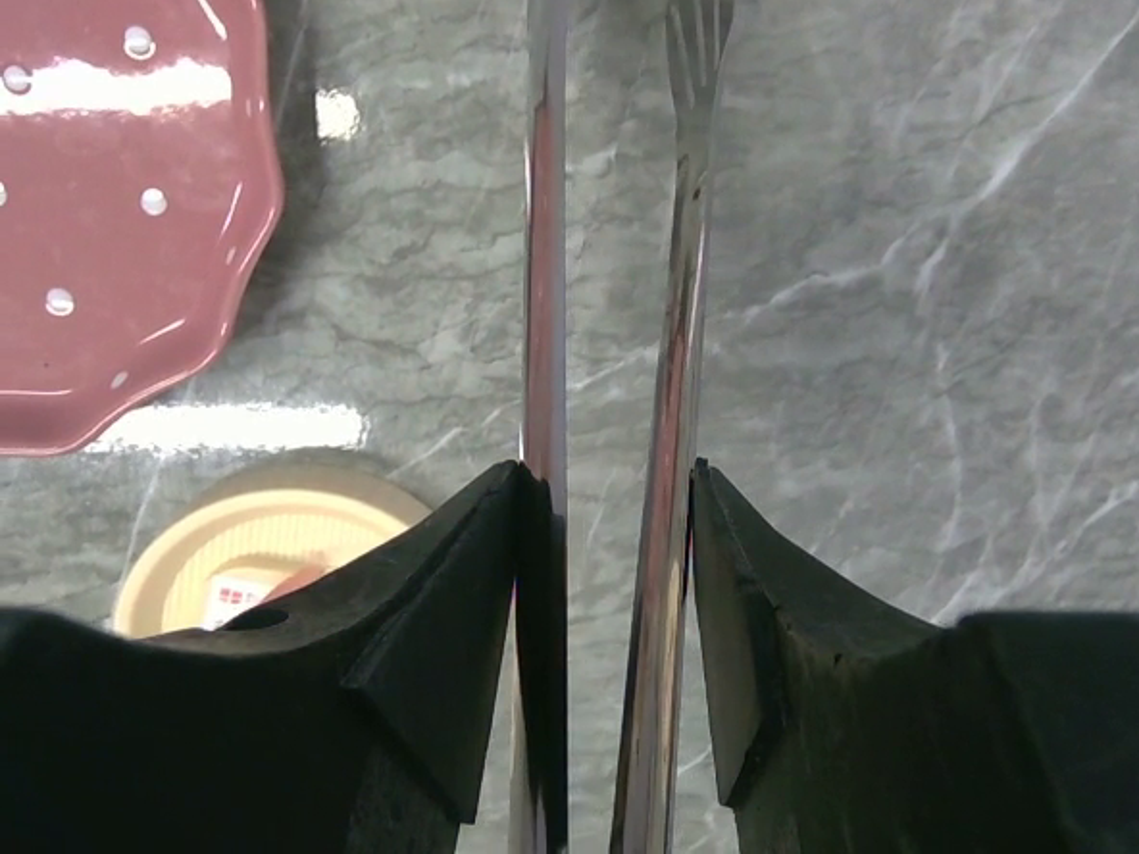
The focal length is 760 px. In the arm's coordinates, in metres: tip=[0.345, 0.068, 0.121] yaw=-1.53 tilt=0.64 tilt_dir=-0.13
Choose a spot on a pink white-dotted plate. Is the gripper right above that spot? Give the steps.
Pink white-dotted plate: at (139, 156)
Where the gripper would land: (577, 361)
Gap right in the image ≈ -0.125 m
Gap up in the image ≈ 0.066 m
Image right, in the arm's axes = (cos(yaw), sin(yaw)) = (cos(-1.53), sin(-1.53)) = (0.041, -0.999)
Image up, in the arm's axes = (-sin(yaw), cos(yaw)) = (0.999, 0.041)
Move = gap right × image right + gap up × image up = -0.125 × (0.041, -0.999) + 0.066 × (0.999, 0.041) = (0.061, 0.128) m
New position = tip + move = (0.345, 0.068) + (0.061, 0.128) = (0.406, 0.196) m
Length of the move = √(0.061² + 0.128²) = 0.142 m
Lined up (within 0.02 m)? 0.142 ≥ 0.02, so no
